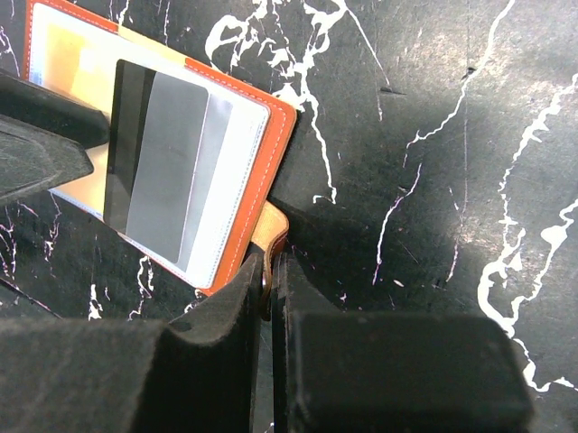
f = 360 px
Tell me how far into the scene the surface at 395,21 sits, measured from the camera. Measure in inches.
approx. 4.9 inches
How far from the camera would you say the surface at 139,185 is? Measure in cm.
approx. 17.3 centimeters
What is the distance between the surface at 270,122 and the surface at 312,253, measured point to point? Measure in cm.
approx. 6.0 centimeters
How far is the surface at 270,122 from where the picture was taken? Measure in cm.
approx. 14.3 centimeters
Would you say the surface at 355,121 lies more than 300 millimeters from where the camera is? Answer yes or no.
no
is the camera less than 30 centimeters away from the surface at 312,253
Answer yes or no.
yes
